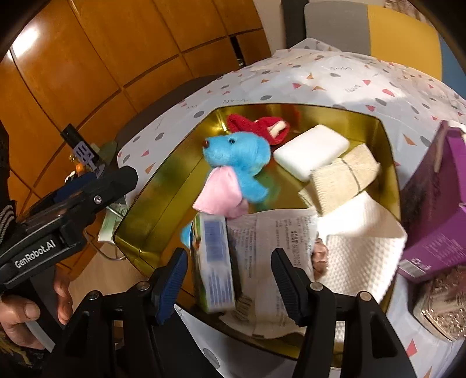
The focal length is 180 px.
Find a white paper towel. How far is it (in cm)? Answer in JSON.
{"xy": [361, 250], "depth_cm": 10.3}
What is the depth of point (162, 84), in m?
0.77
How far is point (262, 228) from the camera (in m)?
0.15
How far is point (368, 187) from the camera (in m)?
0.16
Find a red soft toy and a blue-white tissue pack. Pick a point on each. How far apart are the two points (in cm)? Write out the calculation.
Red soft toy: pixel (259, 125), depth ≈ 21.9 cm
Blue-white tissue pack: pixel (215, 259), depth ≈ 13.1 cm
Offset across the image ≈ 15.4 cm
Depth offset = 21.9 - 13.1 = 8.8 cm
Total distance = √(offset across the image² + depth offset²) = √(15.4² + 8.8²) = 17.7 cm
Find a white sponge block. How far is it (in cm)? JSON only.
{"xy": [312, 150], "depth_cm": 19.4}
